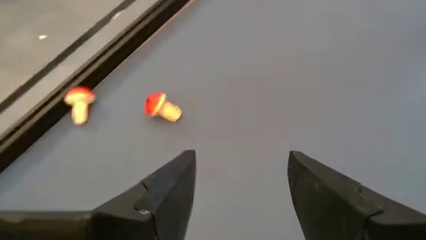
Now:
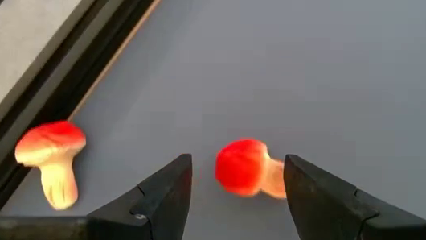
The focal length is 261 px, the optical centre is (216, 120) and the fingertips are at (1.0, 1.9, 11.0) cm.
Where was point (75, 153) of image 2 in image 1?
[90, 100]
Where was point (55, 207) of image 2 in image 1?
[75, 122]
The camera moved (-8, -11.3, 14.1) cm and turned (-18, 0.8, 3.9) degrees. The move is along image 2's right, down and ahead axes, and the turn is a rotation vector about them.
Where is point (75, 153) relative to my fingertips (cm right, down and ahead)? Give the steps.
Match in image 1: (90, 100)
Lens distortion: small
Without the rotation = (90, 100) rotated by (18, -0.8, -3.9) degrees = (72, 22)
Parallax in y = 22 - 153 = -131 px
Pixels from centre = 22 - 120 = -98 px
Depth = (focal length * move down - pixels from centre * move ahead) / parallax = (261 * (-11.3) - (-98) * 14.1) / (-131) = (-2949.3 - (-1381.8)) / (-131) = -1567.5 / (-131) = 12.0 cm
Right of the camera = (x - centre x) * depth / focal length = (75 - 216) * 12.0 / 261 = -6.5 cm
Down from the camera = (y - centre y) * depth / focal length = (153 - 120) * 12.0 / 261 = 1.5 cm
Offset = (right, down, depth) - fingertips = (-6.5, 1.5, 12.0) - (1.0, 1.9, 11.0) = (-7.5, -0.4, 1.0) cm
Is that point where the fingertips would close? no
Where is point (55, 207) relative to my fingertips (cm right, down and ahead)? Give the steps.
Match in image 1: (75, 122)
Lens distortion: small
Without the rotation = (75, 122) rotated by (18, -0.8, -3.9) degrees = (62, 48)
Parallax in y = 48 - 207 = -159 px
Pixels from centre = 48 - 120 = -72 px
Depth = (focal length * move down - pixels from centre * move ahead) / parallax = (261 * (-11.3) - (-72) * 14.1) / (-159) = (-2949.3 - (-1015.2)) / (-159) = -1934.1 / (-159) = 12.2 cm
Right of the camera: about -7.7 cm
Down from the camera: about 4.1 cm
Offset = (right, down, depth) - fingertips = (-7.7, 4.1, 12.2) - (1.0, 1.9, 11.0) = (-8.7, 2.2, 1.2) cm
Is that point where the fingertips would close? no
